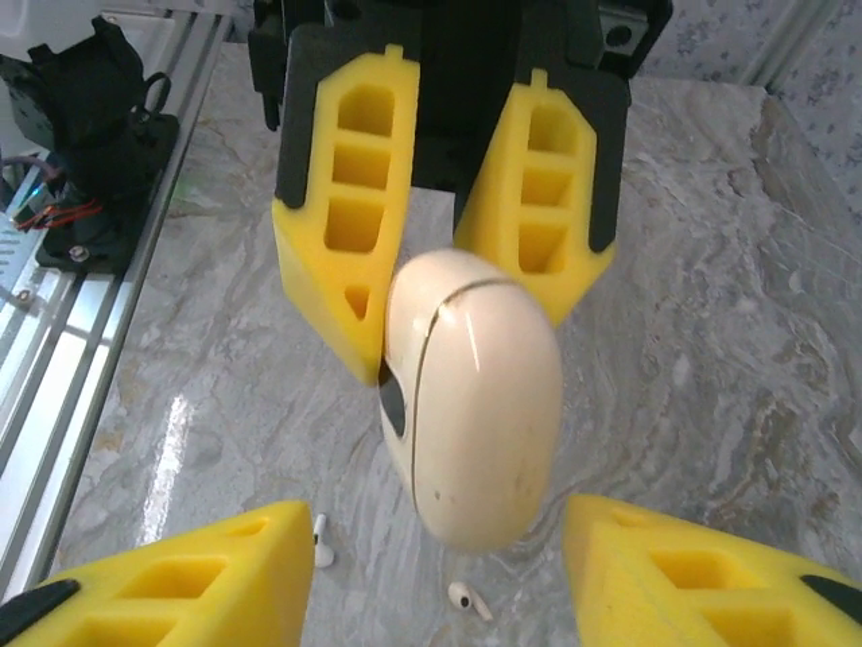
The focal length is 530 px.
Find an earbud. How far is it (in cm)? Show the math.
Pixel: (465, 599)
Endpoints: (448, 587), (492, 616)
Apparent size = √((492 - 448)² + (616 - 587)²) = 53 px
Physical size ≈ 3.2 cm
Distance = focal length · physical size / apparent size = 530 · 3.2 / 53 = 32.0 cm
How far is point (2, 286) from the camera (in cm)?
41.8
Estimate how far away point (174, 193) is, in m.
0.487
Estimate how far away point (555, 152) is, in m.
0.116
